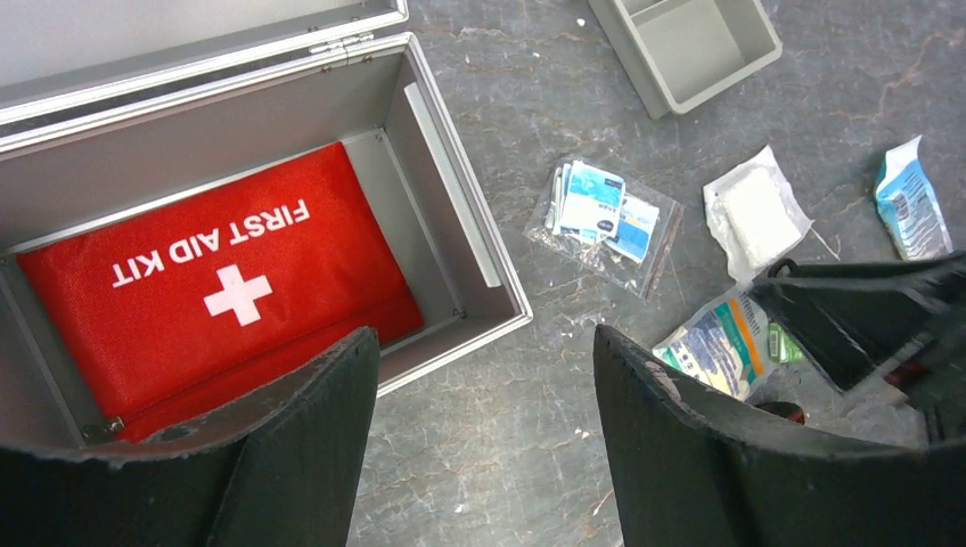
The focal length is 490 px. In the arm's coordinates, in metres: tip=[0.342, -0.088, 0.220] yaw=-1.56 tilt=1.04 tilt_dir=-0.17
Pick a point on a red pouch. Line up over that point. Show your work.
Red pouch: at (199, 295)
Where the gripper would land: (400, 339)
Gap right in the image: about -0.121 m
Gap up in the image: about 0.025 m
Image right, in the arm's axes = (cos(yaw), sin(yaw)) = (cos(-1.56), sin(-1.56)) = (0.011, -1.000)
Image up, in the arm's axes = (-sin(yaw), cos(yaw)) = (1.000, 0.011)
Move = gap right * image right + gap up * image up = -0.121 * (0.011, -1.000) + 0.025 * (1.000, 0.011) = (0.024, 0.121) m
New position = tip + move = (0.342, -0.088) + (0.024, 0.121) = (0.366, 0.033) m
Length of the move = sqrt(0.024^2 + 0.121^2) = 0.123 m
Lined up before the move (within 0.02 m)? 0.123 >= 0.02, so no
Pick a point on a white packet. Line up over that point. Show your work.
White packet: at (759, 225)
Where the gripper would land: (400, 339)
Gap right in the image: about 0.316 m
Gap up in the image: about 0.099 m
Image right, in the arm's axes = (cos(yaw), sin(yaw)) = (cos(-1.56), sin(-1.56)) = (0.011, -1.000)
Image up, in the arm's axes = (-sin(yaw), cos(yaw)) = (1.000, 0.011)
Move = gap right * image right + gap up * image up = 0.316 * (0.011, -1.000) + 0.099 * (1.000, 0.011) = (0.102, -0.315) m
New position = tip + move = (0.342, -0.088) + (0.102, -0.315) = (0.444, -0.403) m
Length of the move = sqrt(0.102^2 + (-0.315)^2) = 0.331 m
Lined up before the move (within 0.02 m)? 0.331 >= 0.02, so no
